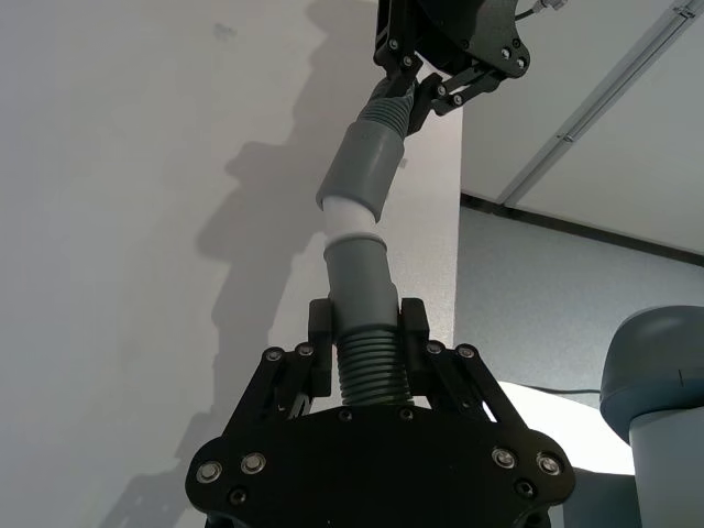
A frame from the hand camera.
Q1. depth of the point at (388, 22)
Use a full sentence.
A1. Looking through the camera, the point at (388, 22) is about 198 millimeters away.

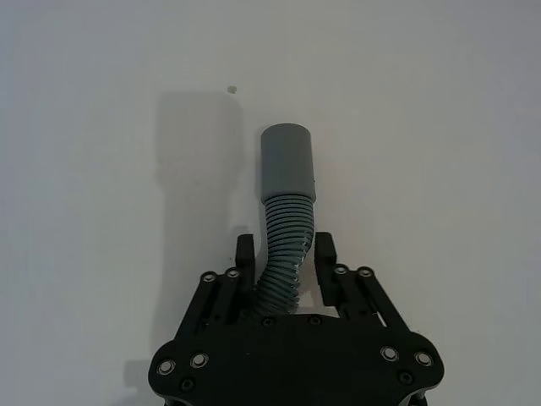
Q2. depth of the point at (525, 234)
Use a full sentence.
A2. Looking through the camera, the point at (525, 234) is about 192 millimeters away.

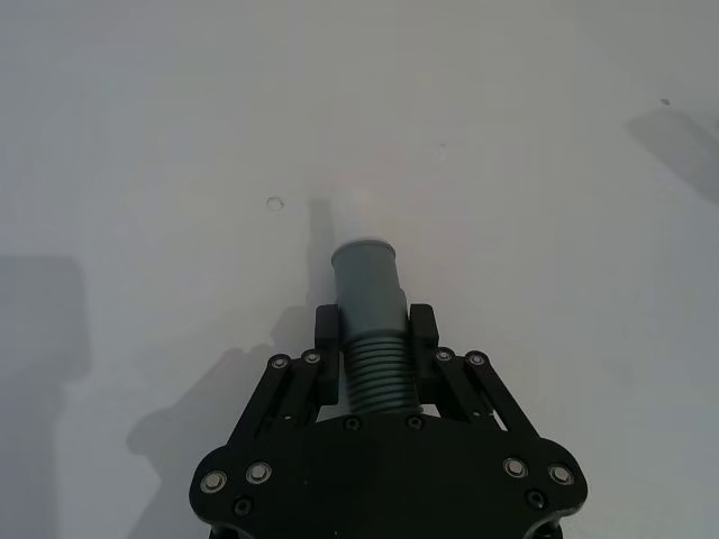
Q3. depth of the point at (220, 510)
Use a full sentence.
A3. Looking through the camera, the point at (220, 510) is about 91 millimeters away.

